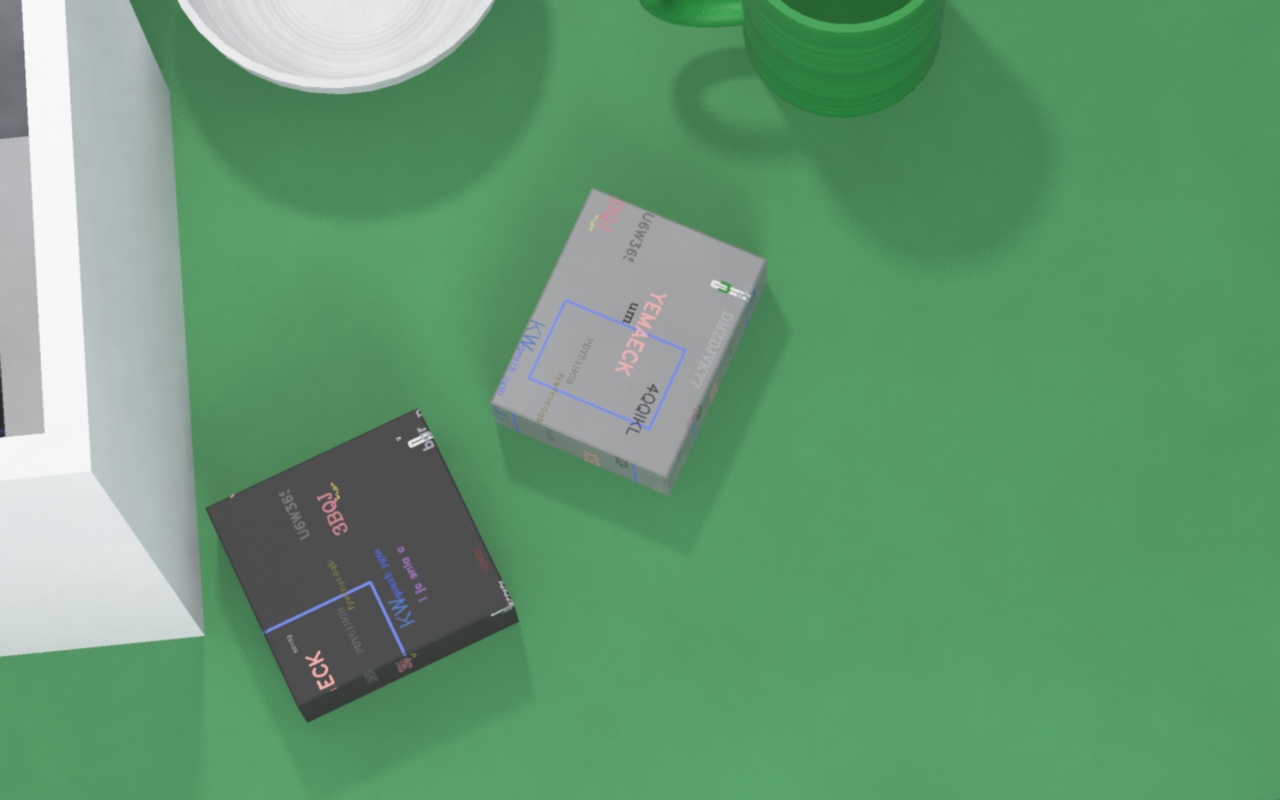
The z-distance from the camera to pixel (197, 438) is 1.30 meters.
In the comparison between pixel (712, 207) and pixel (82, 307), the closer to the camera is pixel (82, 307).
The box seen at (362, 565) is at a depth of 1.25 meters.
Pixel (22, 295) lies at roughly 1.31 meters from the camera.
